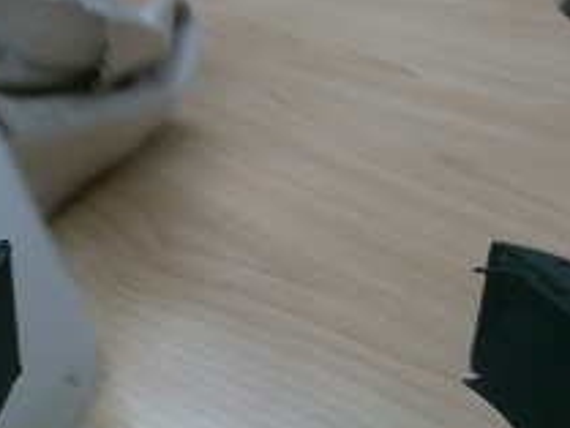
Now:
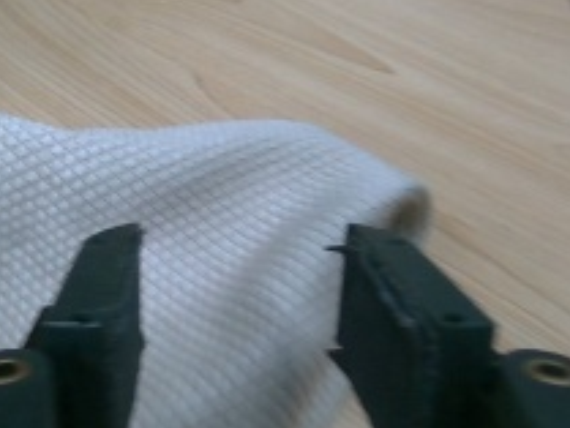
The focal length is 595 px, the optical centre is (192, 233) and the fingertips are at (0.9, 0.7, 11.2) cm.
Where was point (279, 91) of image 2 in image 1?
[334, 97]
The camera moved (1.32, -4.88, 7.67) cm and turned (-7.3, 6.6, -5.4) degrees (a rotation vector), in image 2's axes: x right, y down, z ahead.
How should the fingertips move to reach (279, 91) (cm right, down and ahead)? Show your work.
Match in image 1: (334, 97)
Lens distortion: small
Without the rotation = (334, 97) rotated by (7.3, -6.6, 5.4) degrees = (283, 30)
Disparity in y = 30 - 91 = -61 px
Pixels from centre = 30 - 233 = -203 px
Depth = (focal length × move down - pixels from centre × move ahead) / disparity = (595 × (-4.88) - (-203) × 7.67) / (-61) = (-2903.6 - (-1557.01)) / (-61) = -1346.59 / (-61) = 22.1 cm
Right of the camera = (x - centre x) × depth / focal length = (279 - 192) × 22.1 / 595 = 3.2 cm
Down from the camera = (y - centre y) × depth / focal length = (91 - 233) × 22.1 / 595 = -5.3 cm
Offset = (right, down, depth) - fingertips = (3.2, -5.3, 22.1) - (0.9, 0.7, 11.2) = (2.3, -6.0, 10.9) cm
Would closing now pinch that exact spot? no
